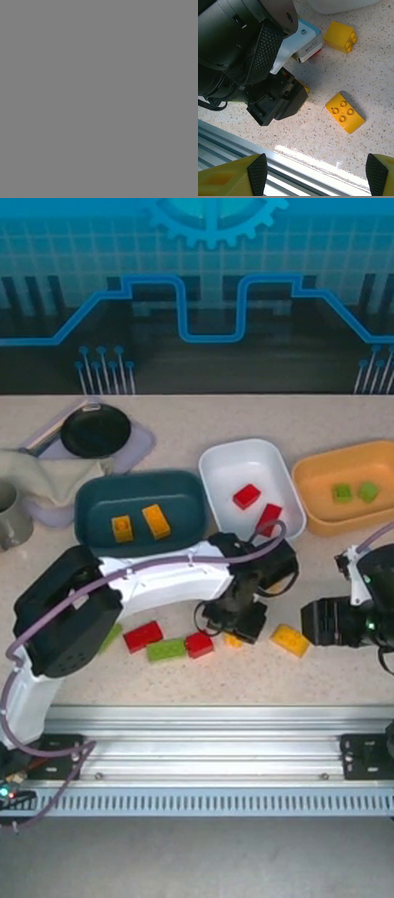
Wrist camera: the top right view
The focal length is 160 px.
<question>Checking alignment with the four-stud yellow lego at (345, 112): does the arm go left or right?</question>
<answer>right</answer>
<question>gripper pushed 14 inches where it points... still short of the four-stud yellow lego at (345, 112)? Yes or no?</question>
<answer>no</answer>
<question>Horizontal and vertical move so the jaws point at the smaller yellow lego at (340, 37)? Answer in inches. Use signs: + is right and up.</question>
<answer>[+1.5, +2.0]</answer>
